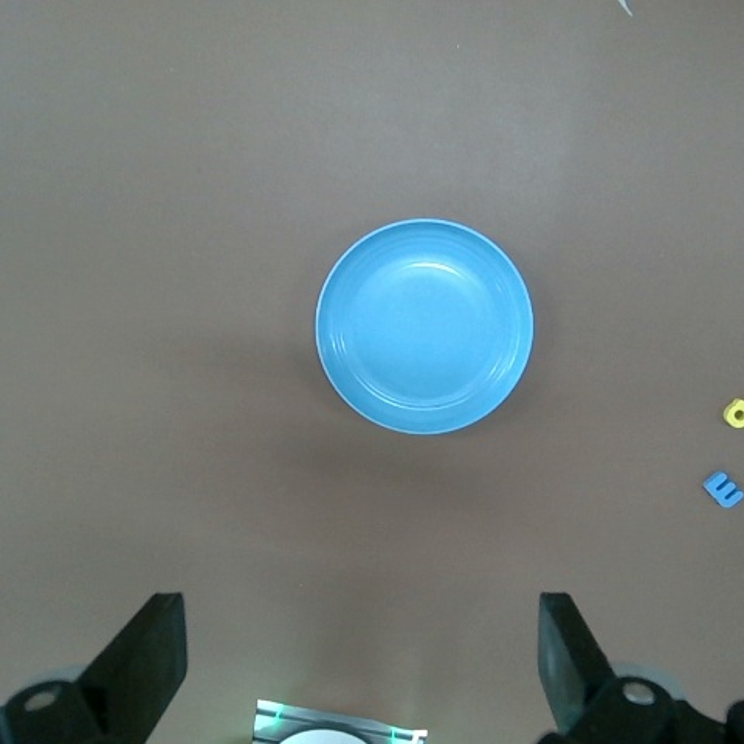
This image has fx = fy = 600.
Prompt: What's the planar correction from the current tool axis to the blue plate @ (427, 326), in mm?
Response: 33 mm right; 76 mm up.

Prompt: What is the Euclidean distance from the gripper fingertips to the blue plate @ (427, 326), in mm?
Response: 413 mm.

